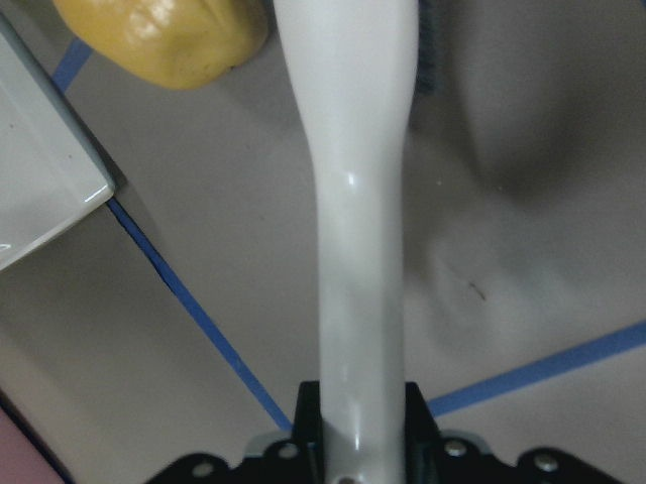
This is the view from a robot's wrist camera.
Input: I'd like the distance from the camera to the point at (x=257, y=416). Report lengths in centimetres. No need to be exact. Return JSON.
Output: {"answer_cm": 27}
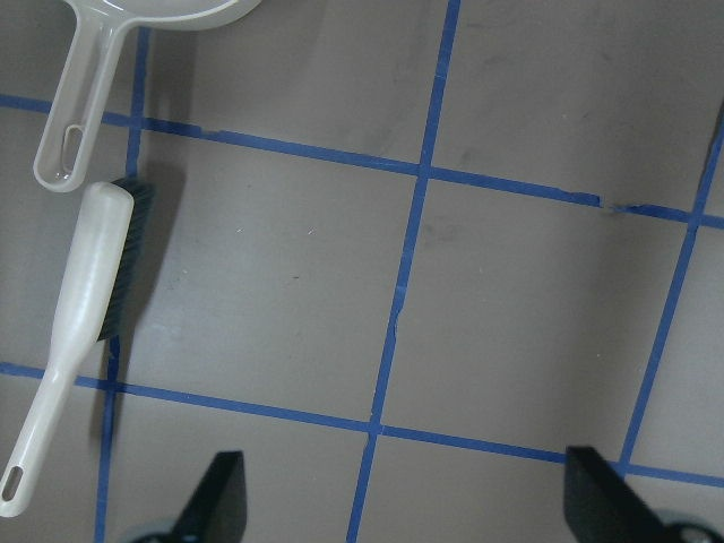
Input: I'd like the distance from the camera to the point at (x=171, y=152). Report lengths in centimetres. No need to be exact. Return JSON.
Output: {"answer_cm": 44}
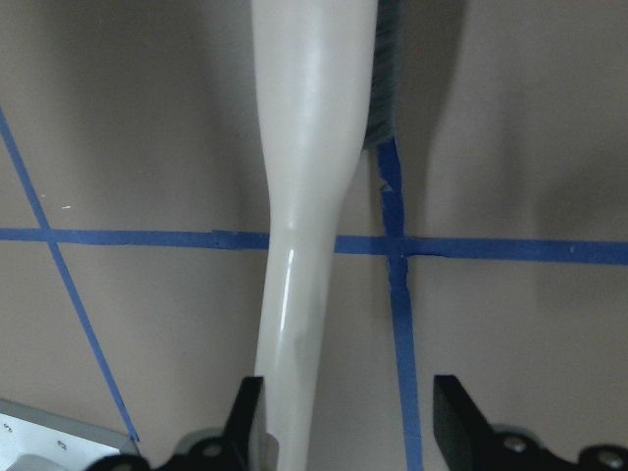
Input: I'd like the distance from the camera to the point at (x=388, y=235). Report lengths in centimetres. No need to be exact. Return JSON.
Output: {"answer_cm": 22}
